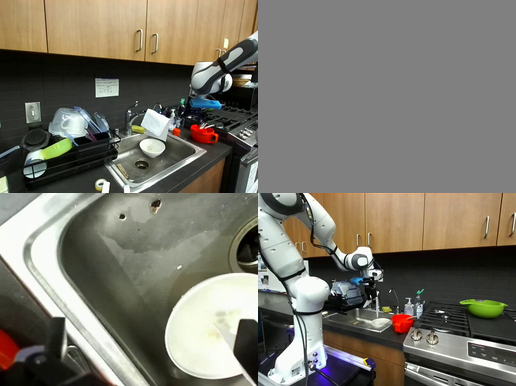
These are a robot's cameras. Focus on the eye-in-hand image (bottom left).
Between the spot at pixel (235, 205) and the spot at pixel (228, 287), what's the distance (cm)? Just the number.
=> 11.5
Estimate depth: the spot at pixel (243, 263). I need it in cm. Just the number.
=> 52.2
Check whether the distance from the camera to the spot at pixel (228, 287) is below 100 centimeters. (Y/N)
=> Y
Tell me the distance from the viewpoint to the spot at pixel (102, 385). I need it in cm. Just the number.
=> 9.2
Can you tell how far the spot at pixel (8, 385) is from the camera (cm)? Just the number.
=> 10.3
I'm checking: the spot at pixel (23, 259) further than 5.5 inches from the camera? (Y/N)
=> Y
